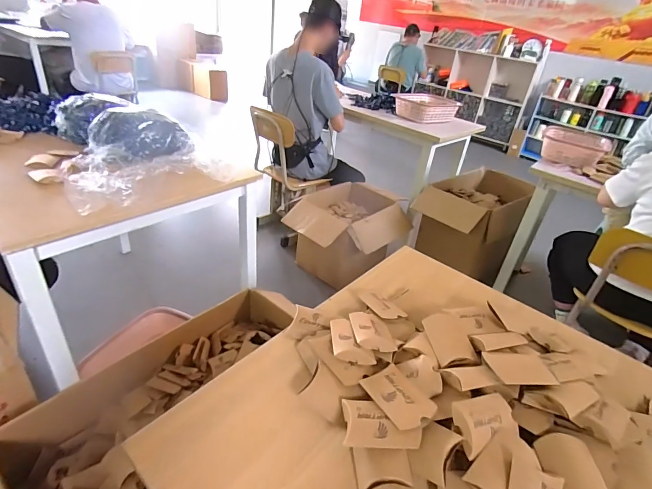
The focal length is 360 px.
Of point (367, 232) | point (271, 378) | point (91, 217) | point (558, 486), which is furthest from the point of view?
point (367, 232)

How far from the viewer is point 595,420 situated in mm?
411

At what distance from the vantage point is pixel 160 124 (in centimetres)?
102.7

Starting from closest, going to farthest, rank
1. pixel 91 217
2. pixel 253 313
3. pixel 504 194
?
1. pixel 91 217
2. pixel 253 313
3. pixel 504 194

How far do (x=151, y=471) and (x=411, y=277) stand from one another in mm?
511

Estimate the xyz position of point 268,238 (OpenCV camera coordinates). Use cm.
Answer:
(-35.5, -4.4, 229.1)

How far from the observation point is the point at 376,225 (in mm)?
1700

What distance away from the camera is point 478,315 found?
55.6cm

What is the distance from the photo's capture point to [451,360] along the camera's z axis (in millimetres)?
479

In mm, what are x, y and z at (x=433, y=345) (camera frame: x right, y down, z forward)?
(152, 141, 501)

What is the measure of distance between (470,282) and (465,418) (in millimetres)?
350

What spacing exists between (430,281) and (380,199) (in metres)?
1.328

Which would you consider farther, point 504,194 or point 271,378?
point 504,194

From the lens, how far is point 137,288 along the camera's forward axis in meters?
1.642

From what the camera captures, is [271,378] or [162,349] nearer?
[271,378]

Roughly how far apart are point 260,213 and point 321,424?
1881 mm

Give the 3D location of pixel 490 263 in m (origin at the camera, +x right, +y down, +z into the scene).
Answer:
(0.813, 0.094, 1.727)

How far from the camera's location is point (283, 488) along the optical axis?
1.242ft

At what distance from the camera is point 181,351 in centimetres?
108.4

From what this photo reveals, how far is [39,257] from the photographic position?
0.726m

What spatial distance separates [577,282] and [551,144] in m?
0.590

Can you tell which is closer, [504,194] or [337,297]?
[337,297]

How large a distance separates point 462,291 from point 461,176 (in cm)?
164.3
